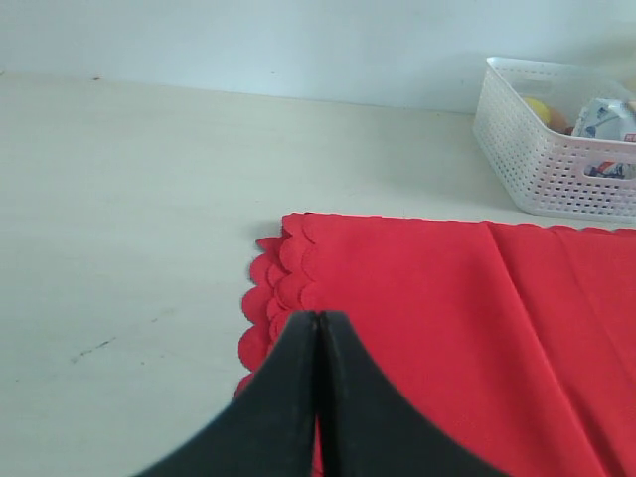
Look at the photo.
**Where along the depth axis is pixel <224, 187>, counting from the camera (m)?**
Roughly 0.471 metres.

**What's the 3D distance pixel <619, 431> to pixel <224, 187> (m)?**
Roughly 0.358 metres.

**Depth reading at pixel <619, 431> (m)?**
Roughly 0.286 metres.

**How far does the camera sit from pixel <78, 294> (m)?**
Roughly 0.343 metres.

**how far away is pixel <599, 383> from the camera in this shot
[m]**
Roughly 0.315 metres.

**For this image, determine the depth of pixel <83, 102>. [m]**
Roughly 0.588 metres.

**How far does pixel <535, 150> lie from the point of view of this shot (m)?**
Roughly 0.462 metres.

